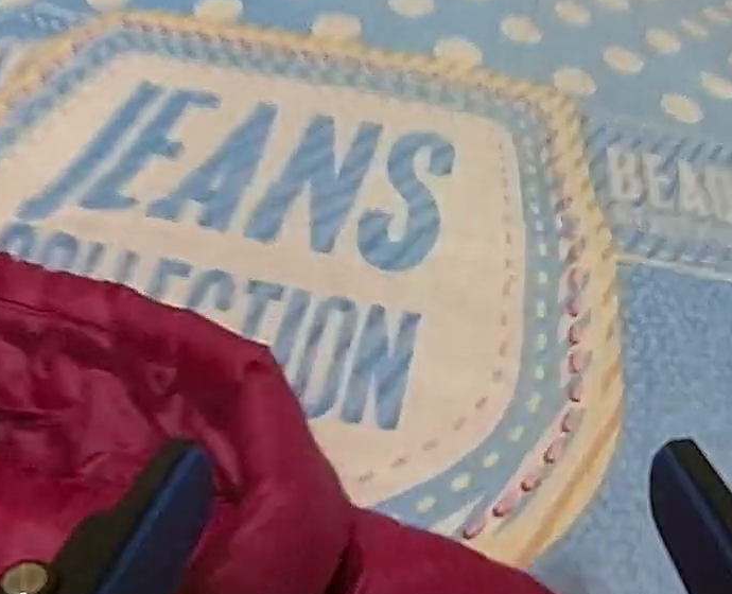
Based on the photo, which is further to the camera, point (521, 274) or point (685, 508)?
point (521, 274)

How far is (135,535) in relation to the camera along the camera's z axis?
0.085 meters

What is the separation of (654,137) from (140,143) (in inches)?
10.73

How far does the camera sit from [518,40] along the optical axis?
0.377 metres

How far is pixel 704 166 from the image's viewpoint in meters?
0.327

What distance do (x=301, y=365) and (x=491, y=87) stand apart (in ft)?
0.665

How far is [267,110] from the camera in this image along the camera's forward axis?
30.3 centimetres

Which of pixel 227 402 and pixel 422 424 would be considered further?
pixel 422 424

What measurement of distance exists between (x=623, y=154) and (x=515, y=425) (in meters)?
0.179

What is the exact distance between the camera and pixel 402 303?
24.5cm

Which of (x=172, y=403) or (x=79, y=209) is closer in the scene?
(x=172, y=403)

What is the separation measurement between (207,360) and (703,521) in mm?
128

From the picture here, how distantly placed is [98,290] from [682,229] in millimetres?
259

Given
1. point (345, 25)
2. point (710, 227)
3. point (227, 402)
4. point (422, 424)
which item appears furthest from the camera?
point (345, 25)

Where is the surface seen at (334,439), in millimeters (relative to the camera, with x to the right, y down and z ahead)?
(-11, 47, 210)

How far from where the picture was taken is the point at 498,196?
11.28 inches

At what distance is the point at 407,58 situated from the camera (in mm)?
346

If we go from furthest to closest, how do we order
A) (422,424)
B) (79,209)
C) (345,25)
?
1. (345,25)
2. (79,209)
3. (422,424)

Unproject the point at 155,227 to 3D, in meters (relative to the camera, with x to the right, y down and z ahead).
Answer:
(-0.085, -0.027, 0.251)

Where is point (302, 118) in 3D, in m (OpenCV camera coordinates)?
(-0.031, -0.085, 0.302)

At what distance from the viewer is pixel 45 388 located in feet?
0.613

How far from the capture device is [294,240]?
257 millimetres

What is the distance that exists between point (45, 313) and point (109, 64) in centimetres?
18.0
